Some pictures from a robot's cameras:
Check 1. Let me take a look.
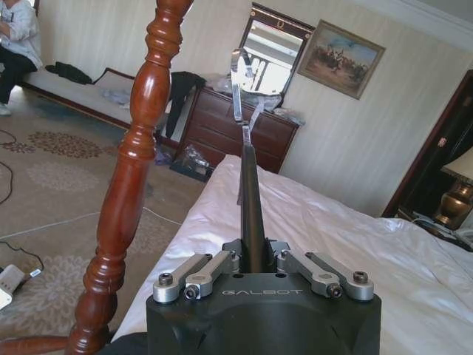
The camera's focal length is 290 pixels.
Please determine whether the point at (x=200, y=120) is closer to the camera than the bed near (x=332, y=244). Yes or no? no
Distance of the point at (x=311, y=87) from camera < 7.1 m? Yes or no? yes
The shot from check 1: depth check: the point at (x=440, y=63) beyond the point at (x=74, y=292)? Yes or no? yes
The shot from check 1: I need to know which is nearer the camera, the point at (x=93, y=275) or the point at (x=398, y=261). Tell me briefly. The point at (x=93, y=275) is nearer.
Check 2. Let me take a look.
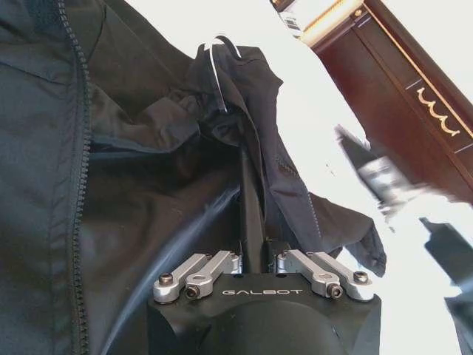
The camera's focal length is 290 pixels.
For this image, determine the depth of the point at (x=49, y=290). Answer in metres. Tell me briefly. It's about 0.16 m away.
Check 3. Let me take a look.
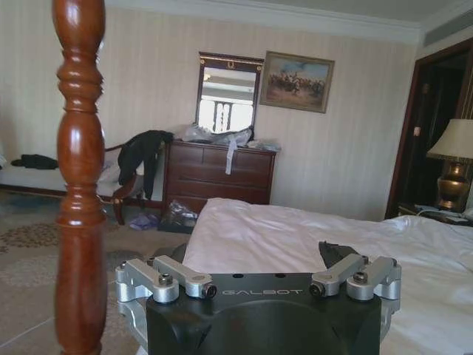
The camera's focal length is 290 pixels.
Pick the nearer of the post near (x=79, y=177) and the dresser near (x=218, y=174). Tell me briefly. The post is closer to the camera.
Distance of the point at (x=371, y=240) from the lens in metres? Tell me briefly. The point at (x=371, y=240) sits about 1.31 m away.
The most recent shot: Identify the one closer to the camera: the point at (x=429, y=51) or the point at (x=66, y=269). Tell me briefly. Looks like the point at (x=66, y=269).
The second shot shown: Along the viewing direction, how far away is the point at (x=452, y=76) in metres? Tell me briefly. Its depth is about 1.69 m.
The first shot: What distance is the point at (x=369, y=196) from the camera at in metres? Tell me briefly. 3.84 m.
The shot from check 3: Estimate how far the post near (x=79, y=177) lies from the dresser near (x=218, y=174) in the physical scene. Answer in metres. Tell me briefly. The distance is about 2.61 m.
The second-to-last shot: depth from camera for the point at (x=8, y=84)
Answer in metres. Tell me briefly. That's 0.17 m.
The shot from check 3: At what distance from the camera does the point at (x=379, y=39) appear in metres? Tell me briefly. It's about 3.43 m away.
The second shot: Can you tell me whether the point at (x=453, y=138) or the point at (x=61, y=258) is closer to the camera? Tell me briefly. That would be the point at (x=61, y=258).
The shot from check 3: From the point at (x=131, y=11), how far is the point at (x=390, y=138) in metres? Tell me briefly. Roughly 3.46 m in a straight line.
